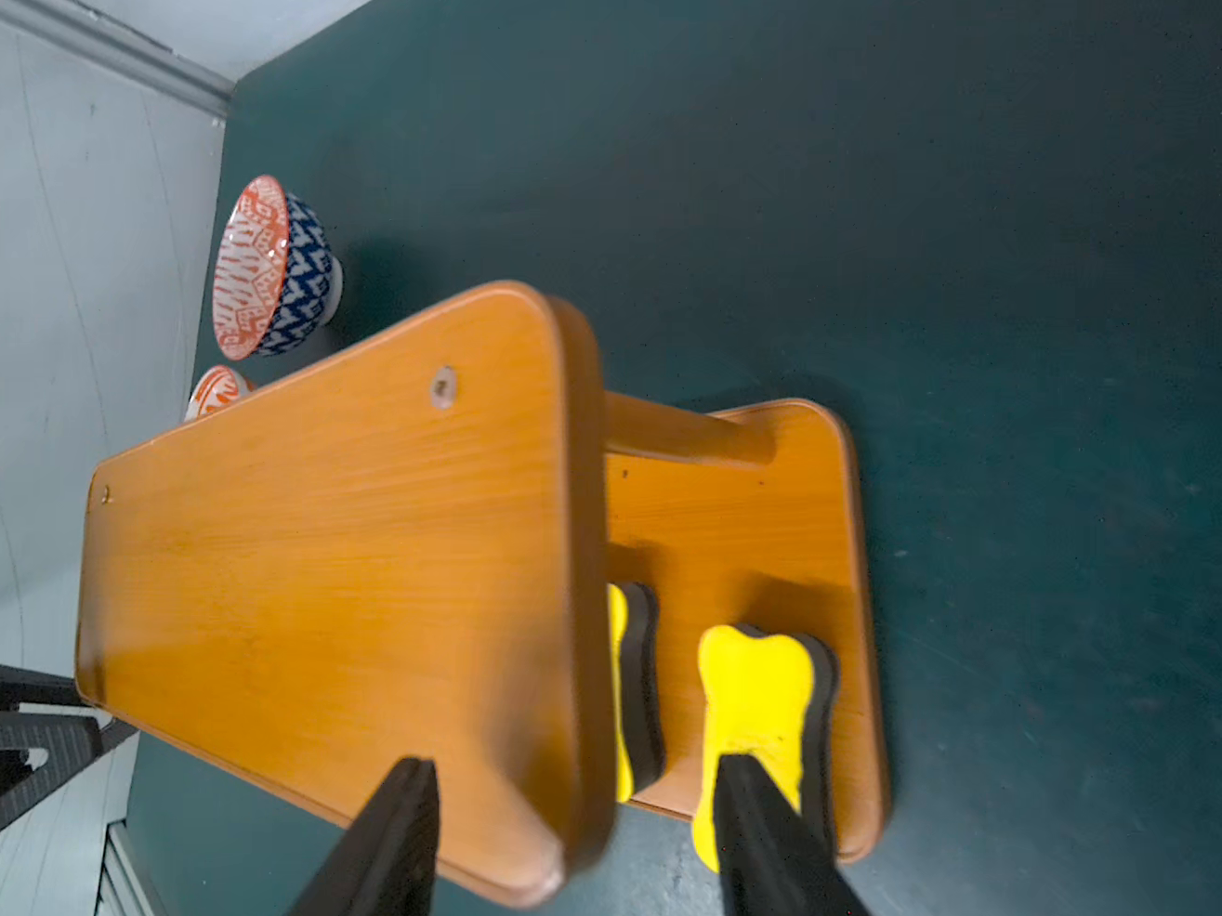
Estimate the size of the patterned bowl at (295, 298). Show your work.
True size ≈ 10.9 cm
Edges: (277, 180), (277, 353)
Apparent size = 353 - 180 = 173 px
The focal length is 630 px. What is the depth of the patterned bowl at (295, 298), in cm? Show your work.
Distance from the camera = focal length · true size / apparent size = 630 · 10.9 / 173 = 39.7 cm
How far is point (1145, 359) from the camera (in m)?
0.162
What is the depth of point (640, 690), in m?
0.233
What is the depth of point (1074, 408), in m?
0.171
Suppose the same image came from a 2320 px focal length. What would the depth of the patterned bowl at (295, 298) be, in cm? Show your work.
Distance from the camera = focal length · true size / apparent size = 2320 · 10.9 / 173 = 146.2 cm
